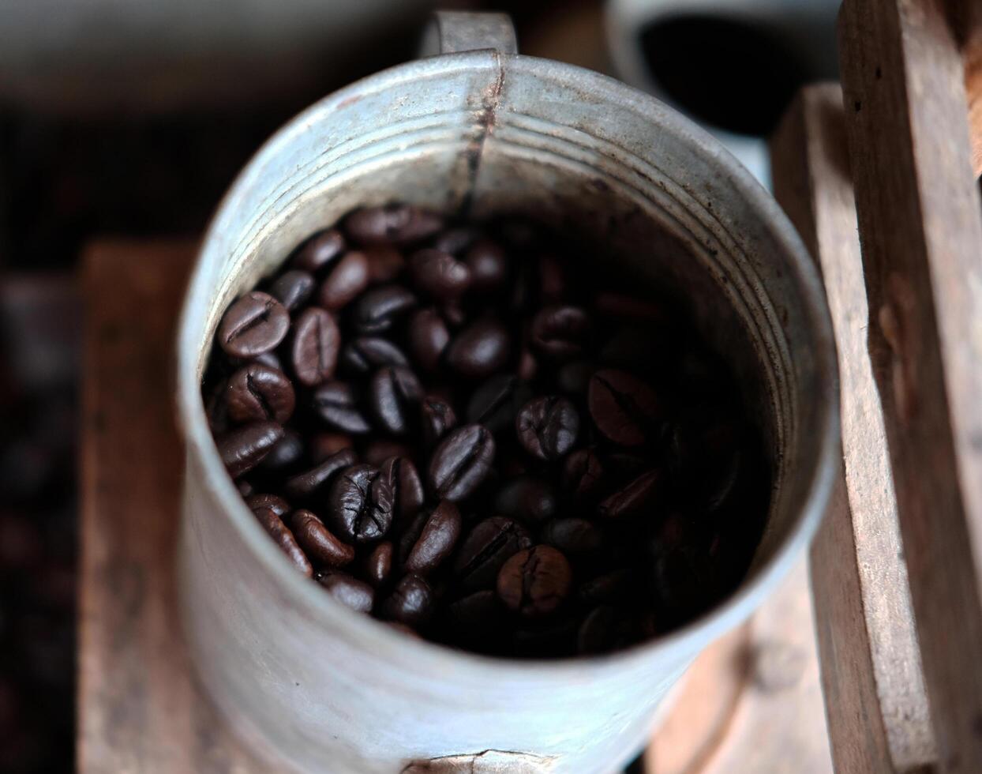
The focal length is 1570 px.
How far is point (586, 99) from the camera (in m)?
0.219
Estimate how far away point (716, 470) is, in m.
0.225
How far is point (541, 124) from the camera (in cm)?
22.9
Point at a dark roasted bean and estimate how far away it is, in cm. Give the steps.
Position in the image: (361, 504)
Endpoints: (361, 464), (361, 542)
Apparent size = 542 − 464 = 78 px
Actual size ≈ 1.1 cm
Distance = focal length × actual size ÷ apparent size = 1570 × 1.1 ÷ 78 = 22.1 cm
